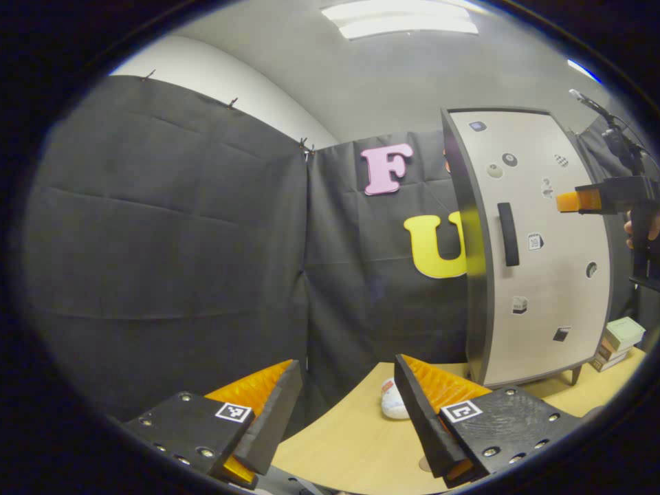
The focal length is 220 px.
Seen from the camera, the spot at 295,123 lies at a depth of 77.3 in.
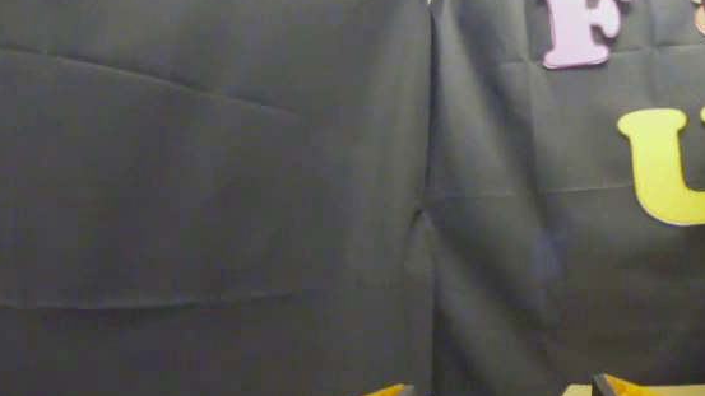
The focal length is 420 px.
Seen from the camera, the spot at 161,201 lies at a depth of 25.7 in.
